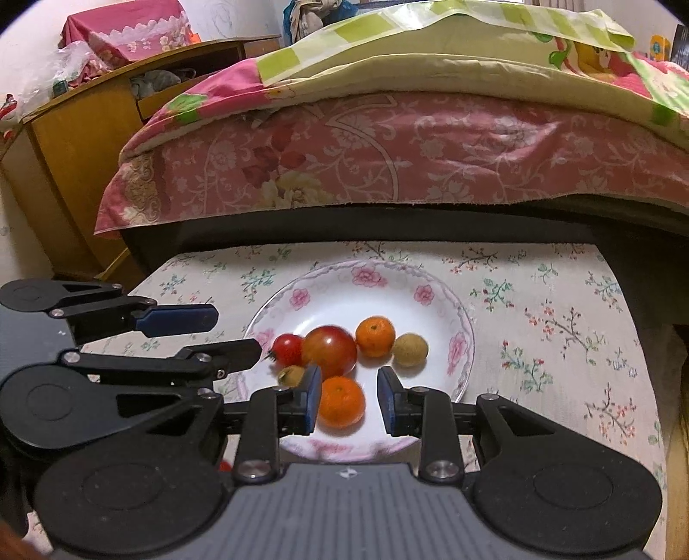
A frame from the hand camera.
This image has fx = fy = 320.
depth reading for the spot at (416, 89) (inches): 10.3
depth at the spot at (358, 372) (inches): 9.5
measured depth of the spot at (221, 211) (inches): 14.3
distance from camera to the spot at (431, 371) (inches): 8.8
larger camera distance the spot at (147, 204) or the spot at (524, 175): spot at (147, 204)
